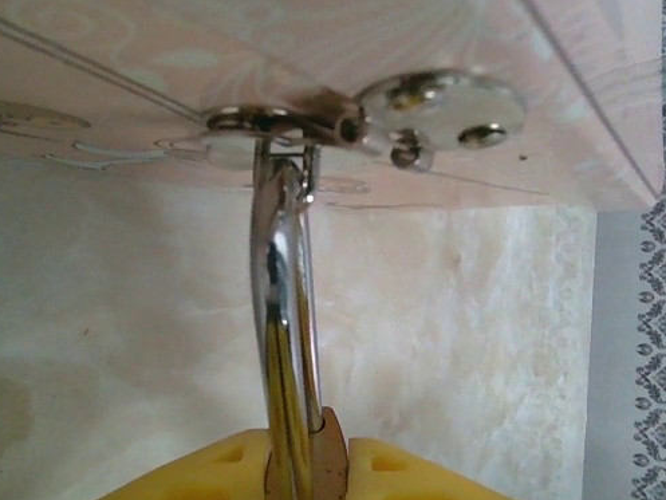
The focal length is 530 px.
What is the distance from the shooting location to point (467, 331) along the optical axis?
26.6 centimetres

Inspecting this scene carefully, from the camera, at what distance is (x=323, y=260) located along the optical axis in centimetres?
16.5

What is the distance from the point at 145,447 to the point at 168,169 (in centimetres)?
6.0

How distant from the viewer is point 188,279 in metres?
0.121

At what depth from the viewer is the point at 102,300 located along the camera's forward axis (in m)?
0.102

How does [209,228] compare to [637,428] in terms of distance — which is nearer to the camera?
[209,228]

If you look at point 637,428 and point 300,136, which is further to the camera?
point 637,428

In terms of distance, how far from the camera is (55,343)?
0.309 feet

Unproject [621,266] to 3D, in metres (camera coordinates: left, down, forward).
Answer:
(-0.339, 0.019, 0.635)

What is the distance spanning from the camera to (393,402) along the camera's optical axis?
0.664ft

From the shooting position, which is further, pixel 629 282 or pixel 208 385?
pixel 629 282

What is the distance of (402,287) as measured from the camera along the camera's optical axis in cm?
20.9

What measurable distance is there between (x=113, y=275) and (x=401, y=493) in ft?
0.228

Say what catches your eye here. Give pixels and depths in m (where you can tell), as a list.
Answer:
- metal hasp (326, 121): 0.063 m
- tiny brass-gold padlock (288, 346): 0.065 m
- pink picture tin (288, 27)

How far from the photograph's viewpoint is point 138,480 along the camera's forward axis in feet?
0.233

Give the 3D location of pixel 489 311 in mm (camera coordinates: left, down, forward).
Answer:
(-87, 34, 296)

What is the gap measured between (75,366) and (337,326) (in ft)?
0.293
